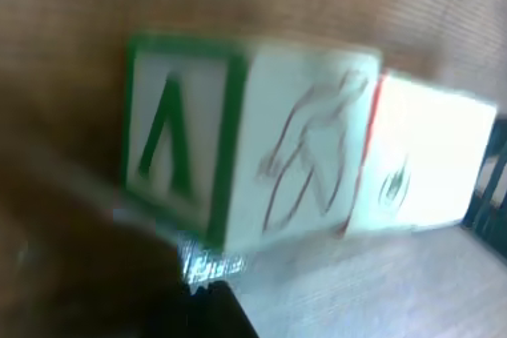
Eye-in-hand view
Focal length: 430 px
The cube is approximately 28 mm in width.
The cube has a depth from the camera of 60 mm.
